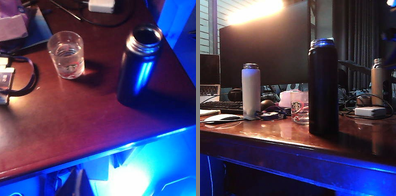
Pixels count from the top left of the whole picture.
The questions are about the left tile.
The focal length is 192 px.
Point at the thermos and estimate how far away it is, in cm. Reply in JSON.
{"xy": [141, 65], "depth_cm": 31.9}
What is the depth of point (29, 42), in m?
0.54
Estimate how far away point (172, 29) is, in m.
0.74
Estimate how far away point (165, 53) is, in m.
0.53
